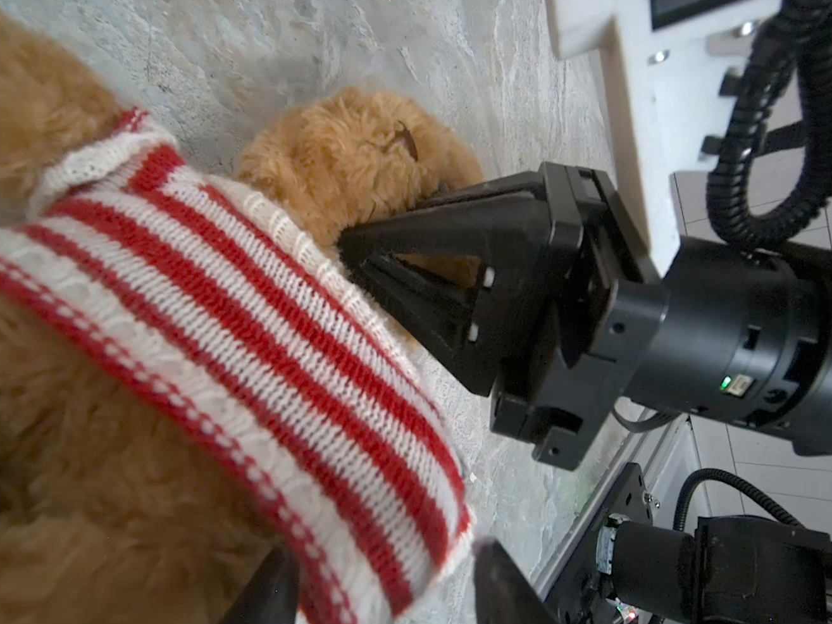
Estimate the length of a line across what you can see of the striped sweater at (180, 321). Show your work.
Physical size ≈ 14.9 cm
Endpoints: (37, 187), (444, 569)
Size in the image = √((444 - 37)² + (569 - 187)²) = 558 px
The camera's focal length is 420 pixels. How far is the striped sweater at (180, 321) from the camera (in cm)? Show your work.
Depth = focal length × physical size / size in the image = 420 × 14.9 / 558 = 11.2 cm
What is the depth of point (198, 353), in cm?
10.0
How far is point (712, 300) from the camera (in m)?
0.127
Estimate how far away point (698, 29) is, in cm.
9.8
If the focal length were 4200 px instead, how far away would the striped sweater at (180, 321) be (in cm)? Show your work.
Depth = focal length × physical size / size in the image = 4200 × 14.9 / 558 = 112.2 cm
